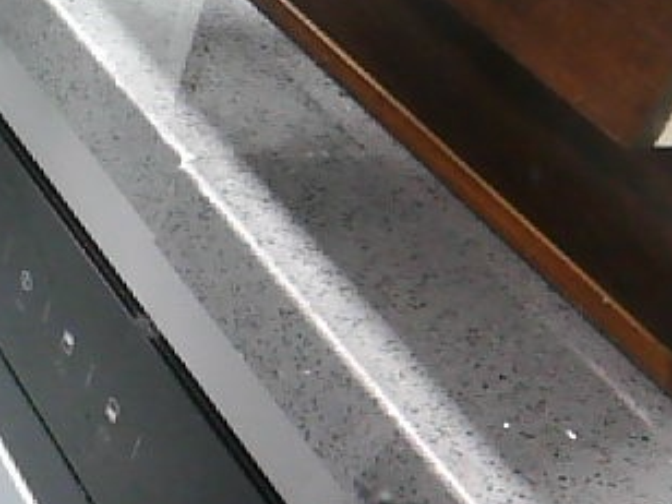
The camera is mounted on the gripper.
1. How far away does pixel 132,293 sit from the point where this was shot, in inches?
Around 17.6 in.
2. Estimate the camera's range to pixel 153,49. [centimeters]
It's roughly 47.0 cm from the lens.
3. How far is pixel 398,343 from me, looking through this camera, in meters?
Depth: 0.357 m.
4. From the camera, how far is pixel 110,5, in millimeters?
Depth: 489 mm.
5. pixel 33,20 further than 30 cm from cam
yes
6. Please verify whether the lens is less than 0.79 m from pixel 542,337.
yes
